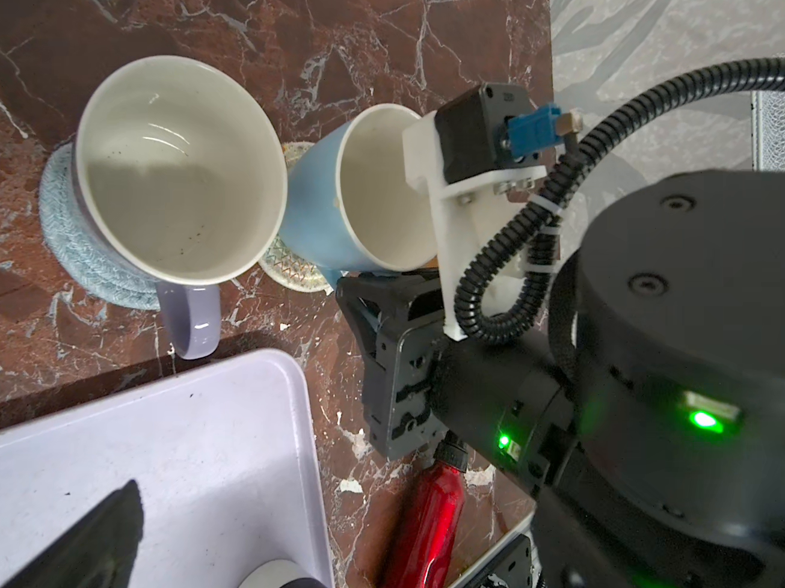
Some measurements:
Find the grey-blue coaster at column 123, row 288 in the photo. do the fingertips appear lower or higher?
lower
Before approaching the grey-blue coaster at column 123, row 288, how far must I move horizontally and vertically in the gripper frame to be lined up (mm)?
left: 119; down: 20
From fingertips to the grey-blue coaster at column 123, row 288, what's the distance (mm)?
190
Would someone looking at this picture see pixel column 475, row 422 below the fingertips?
no
